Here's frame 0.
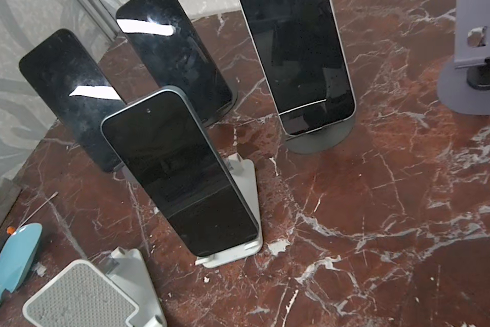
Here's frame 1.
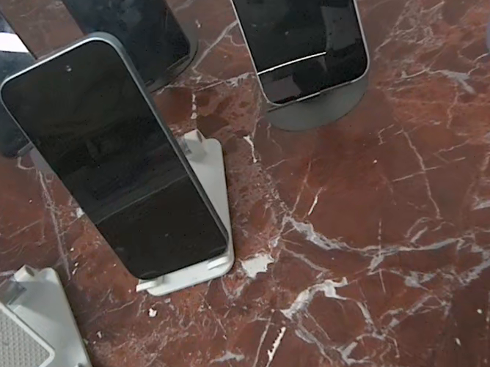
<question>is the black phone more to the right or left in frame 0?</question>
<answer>left</answer>
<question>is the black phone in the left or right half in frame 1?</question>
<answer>left</answer>
